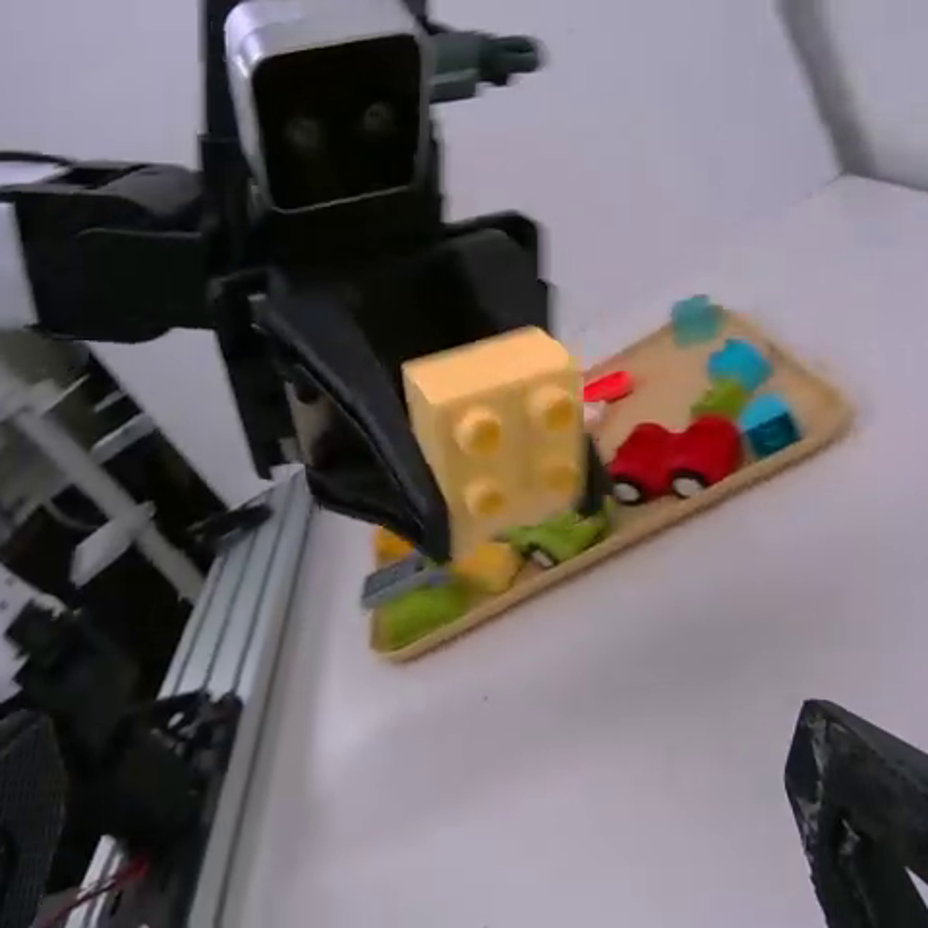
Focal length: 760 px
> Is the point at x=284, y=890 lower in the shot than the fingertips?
Yes
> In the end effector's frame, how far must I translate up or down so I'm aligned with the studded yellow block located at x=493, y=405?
21 millimeters up
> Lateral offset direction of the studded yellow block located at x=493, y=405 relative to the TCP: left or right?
Right
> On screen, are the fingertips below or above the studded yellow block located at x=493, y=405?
Below
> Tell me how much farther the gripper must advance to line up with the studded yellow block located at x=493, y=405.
Roughly 67 millimeters
